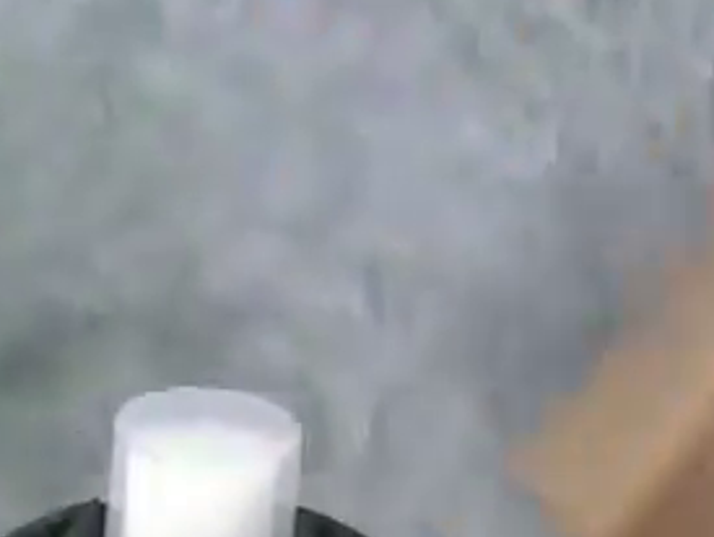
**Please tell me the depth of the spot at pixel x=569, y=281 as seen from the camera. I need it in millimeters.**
The spot at pixel x=569, y=281 sits about 245 millimeters away.

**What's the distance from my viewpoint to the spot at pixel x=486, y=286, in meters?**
Looks like 0.244 meters.

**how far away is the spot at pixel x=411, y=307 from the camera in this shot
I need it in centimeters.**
Maybe 24.2 centimeters.

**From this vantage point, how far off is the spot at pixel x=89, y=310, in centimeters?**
Looks like 23.4 centimeters.

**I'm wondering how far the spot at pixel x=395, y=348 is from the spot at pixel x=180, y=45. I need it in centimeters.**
Roughly 7.5 centimeters in a straight line.

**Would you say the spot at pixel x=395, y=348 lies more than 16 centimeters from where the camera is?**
Yes

